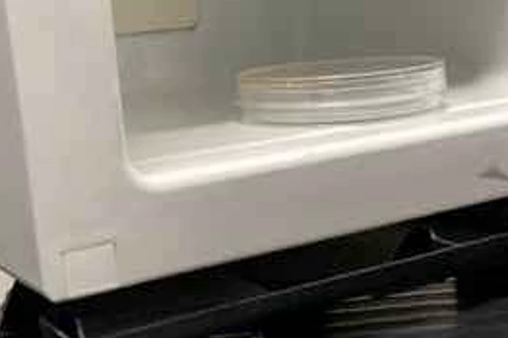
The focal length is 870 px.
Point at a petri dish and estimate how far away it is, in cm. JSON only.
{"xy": [342, 88], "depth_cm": 37.9}
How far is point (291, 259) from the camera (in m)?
0.346
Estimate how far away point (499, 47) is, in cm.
48.7
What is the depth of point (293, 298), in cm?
33.6
